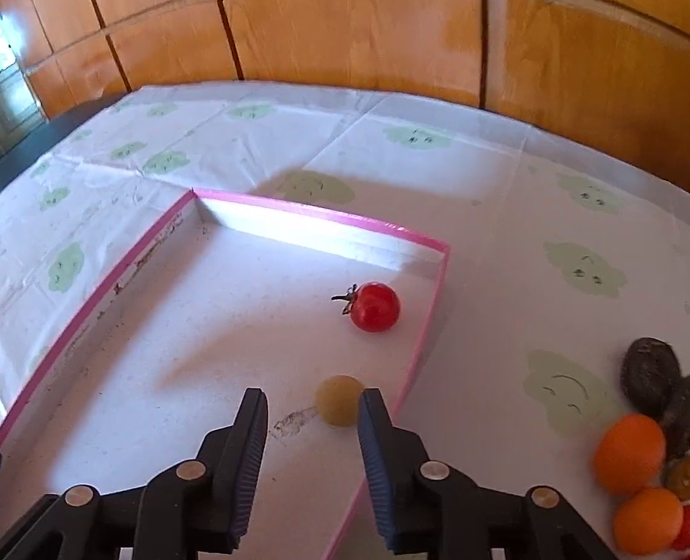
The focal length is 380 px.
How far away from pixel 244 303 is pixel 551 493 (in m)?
0.189

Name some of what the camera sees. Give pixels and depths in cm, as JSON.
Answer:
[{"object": "tray", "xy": [125, 295], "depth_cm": 21.6}, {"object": "yellow ball", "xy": [340, 400], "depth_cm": 16.2}]

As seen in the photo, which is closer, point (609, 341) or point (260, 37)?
point (609, 341)

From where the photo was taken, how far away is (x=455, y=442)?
161 mm

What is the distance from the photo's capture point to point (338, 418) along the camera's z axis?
0.162 meters

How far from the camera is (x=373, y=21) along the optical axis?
0.365 meters

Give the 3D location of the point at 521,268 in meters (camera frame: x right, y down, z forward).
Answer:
(0.115, -0.009, 0.226)

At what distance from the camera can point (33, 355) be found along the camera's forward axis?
20.5 cm

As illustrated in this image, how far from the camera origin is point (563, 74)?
0.299m

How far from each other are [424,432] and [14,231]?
50.9 cm

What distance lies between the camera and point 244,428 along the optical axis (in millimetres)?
90

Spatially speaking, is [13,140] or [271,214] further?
[13,140]

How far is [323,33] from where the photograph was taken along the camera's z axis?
405mm

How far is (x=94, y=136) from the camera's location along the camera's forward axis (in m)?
0.483

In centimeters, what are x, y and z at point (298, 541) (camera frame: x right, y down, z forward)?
(-1.8, 11.2, 13.2)

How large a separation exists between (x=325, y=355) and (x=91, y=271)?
0.211 metres

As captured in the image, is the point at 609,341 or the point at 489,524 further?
the point at 609,341

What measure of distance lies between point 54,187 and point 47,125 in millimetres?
519
